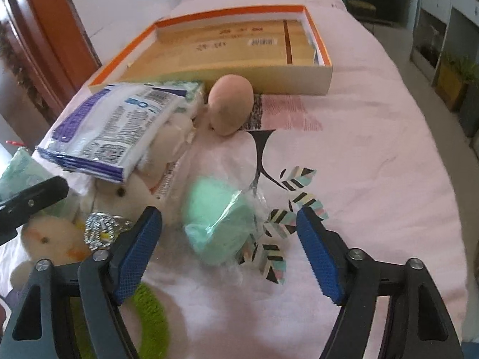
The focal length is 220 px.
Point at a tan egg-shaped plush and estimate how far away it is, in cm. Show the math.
Position in the image: (231, 106)
Endpoints: (208, 105), (252, 105)
Size in the image = 252 - 208 = 44 px
Actual size: about 3.8 cm
Distance = focal length * actual size / size in the image = 220 * 3.8 / 44 = 19.0 cm
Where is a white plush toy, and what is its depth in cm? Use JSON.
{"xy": [127, 192], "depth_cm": 12.0}
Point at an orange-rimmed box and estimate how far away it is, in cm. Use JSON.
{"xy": [324, 74], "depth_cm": 18.9}
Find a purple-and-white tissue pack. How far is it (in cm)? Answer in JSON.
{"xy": [116, 128], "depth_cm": 11.7}
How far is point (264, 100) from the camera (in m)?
0.215
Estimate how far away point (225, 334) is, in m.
0.096
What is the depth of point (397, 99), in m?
0.189
